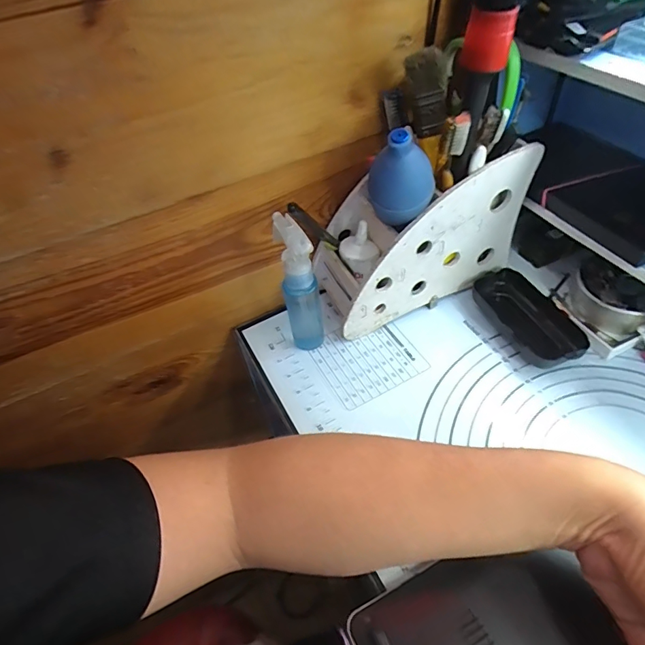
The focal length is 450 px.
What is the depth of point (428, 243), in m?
0.377
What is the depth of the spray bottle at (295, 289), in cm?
38.3
